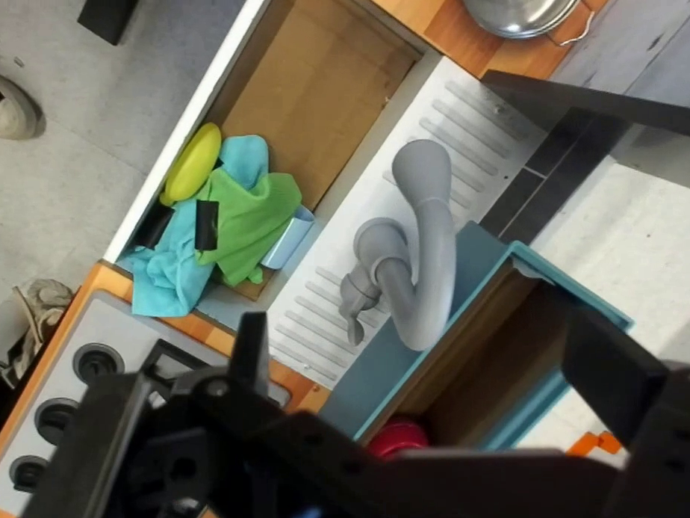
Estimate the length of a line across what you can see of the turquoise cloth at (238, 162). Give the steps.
Physical span: about 4.7 cm
Endpoints: (222, 162), (268, 162)
Apparent span = 268 - 222 = 46 px
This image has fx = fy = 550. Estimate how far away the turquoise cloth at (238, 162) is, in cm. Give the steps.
Depth = focal length * physical span / apparent span = 550 * 4.7 / 46 = 56.2 cm
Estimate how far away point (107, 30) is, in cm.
94.6
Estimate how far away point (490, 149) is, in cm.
48.7
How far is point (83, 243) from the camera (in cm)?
114.7
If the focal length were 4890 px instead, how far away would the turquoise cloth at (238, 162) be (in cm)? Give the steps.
Depth = focal length * physical span / apparent span = 4890 * 4.7 / 46 = 499.6 cm
